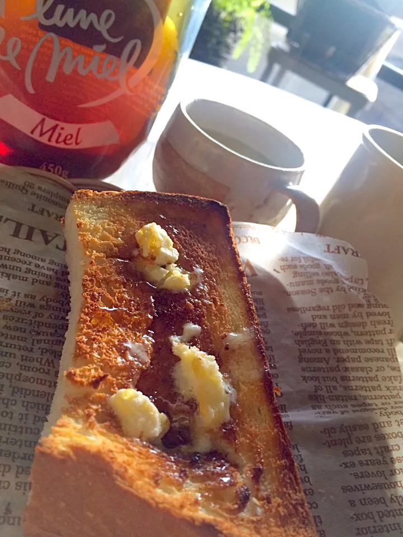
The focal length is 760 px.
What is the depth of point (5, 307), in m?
0.376
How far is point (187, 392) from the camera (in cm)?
35.1
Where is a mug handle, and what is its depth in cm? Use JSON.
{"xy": [302, 208], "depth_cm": 45.3}
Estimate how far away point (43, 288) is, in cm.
39.2
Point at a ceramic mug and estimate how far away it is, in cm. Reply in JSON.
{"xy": [233, 164], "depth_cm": 43.7}
